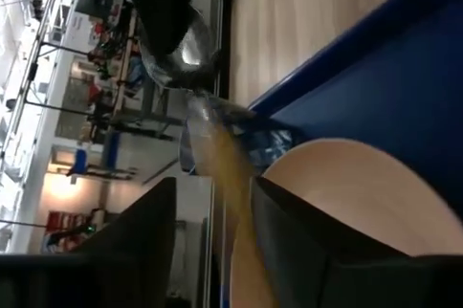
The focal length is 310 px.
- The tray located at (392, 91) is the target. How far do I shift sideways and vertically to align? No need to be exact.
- right 15 centimetres, then up 1 centimetre
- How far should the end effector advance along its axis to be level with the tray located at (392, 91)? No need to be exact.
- 15 centimetres
